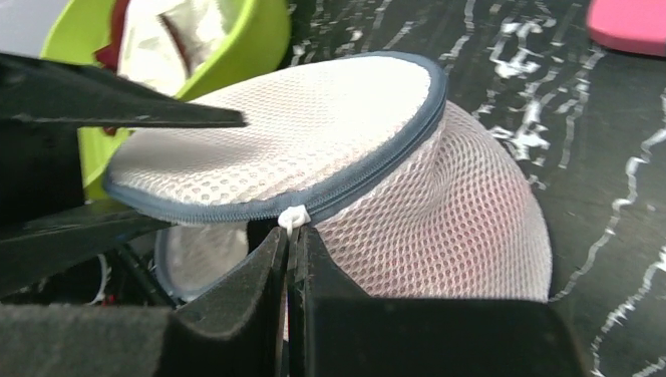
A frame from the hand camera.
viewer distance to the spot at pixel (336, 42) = 0.378 m
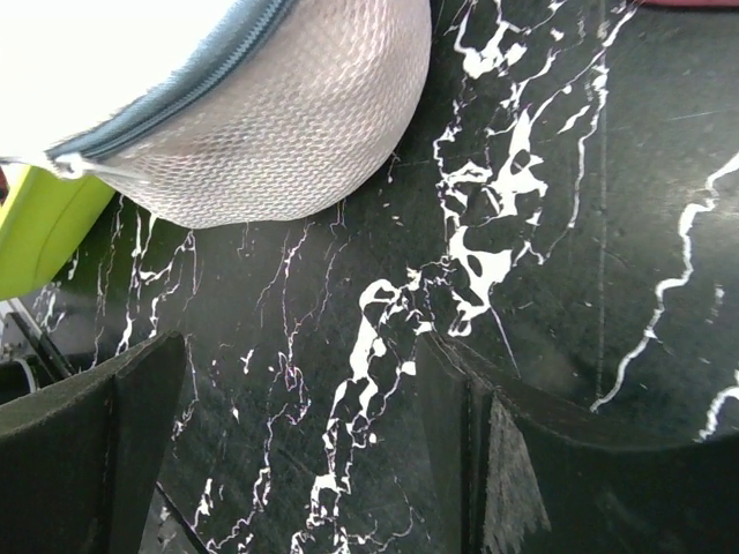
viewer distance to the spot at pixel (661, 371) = 0.169 m
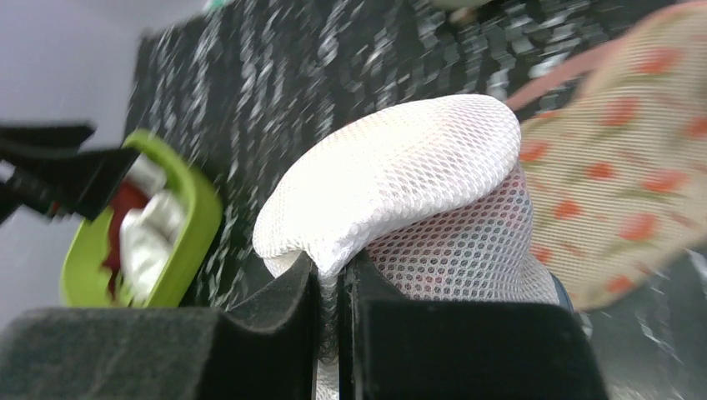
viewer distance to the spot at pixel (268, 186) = 0.565 m
